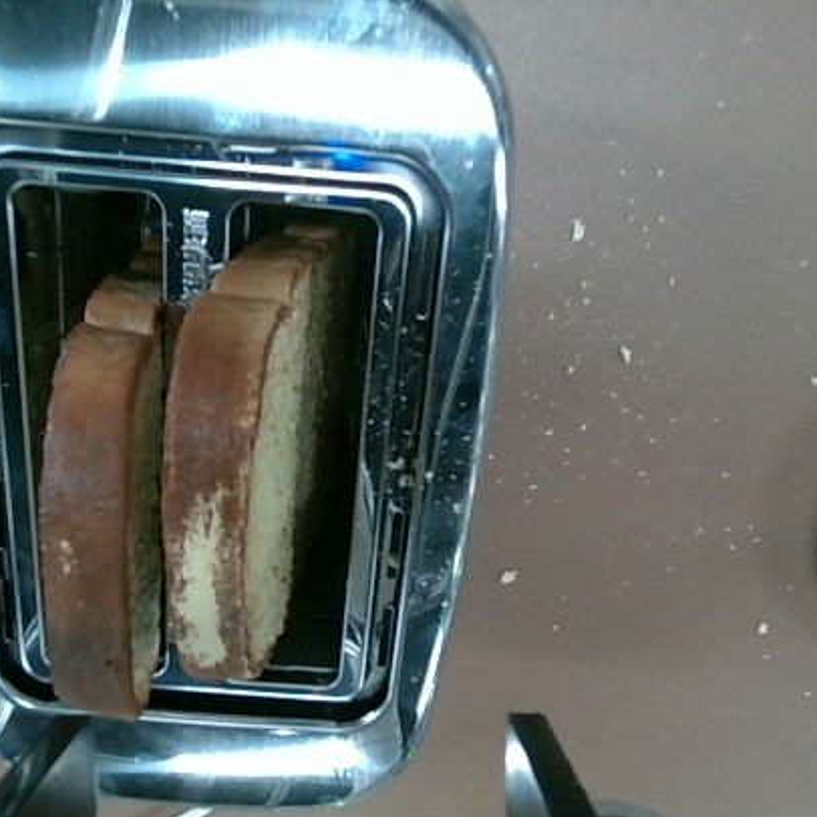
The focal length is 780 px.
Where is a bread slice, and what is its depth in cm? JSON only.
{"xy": [99, 475], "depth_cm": 16.3}
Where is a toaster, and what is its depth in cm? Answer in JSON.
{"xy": [91, 107], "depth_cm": 17.4}
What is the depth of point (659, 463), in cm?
40.4
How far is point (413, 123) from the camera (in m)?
0.18
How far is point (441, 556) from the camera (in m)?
0.22
